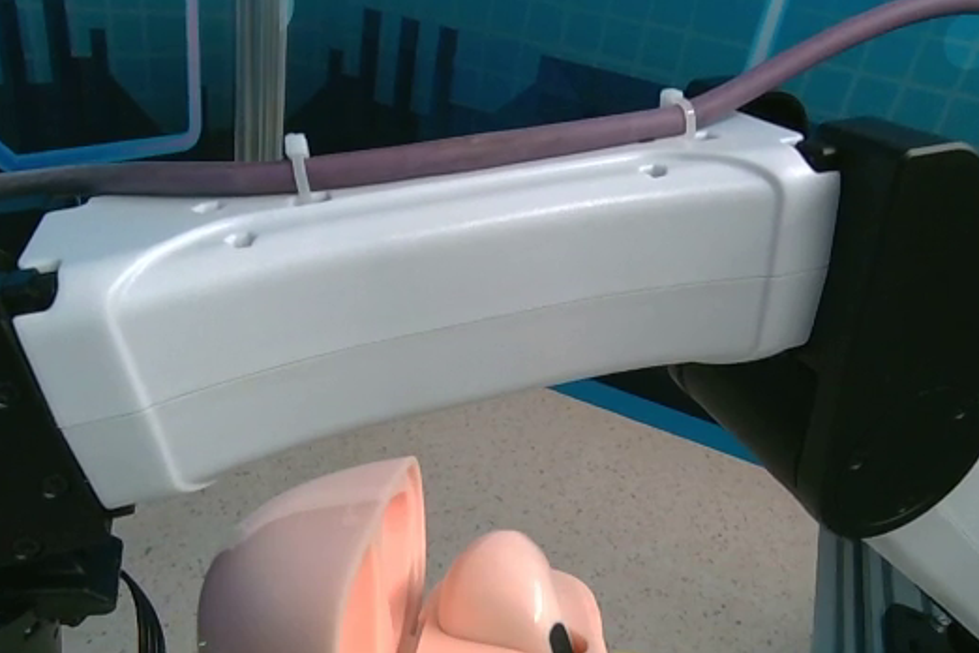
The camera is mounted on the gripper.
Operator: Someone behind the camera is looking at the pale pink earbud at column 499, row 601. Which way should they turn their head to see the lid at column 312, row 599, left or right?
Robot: left
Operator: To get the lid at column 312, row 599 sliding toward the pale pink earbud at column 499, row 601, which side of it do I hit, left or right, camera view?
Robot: left
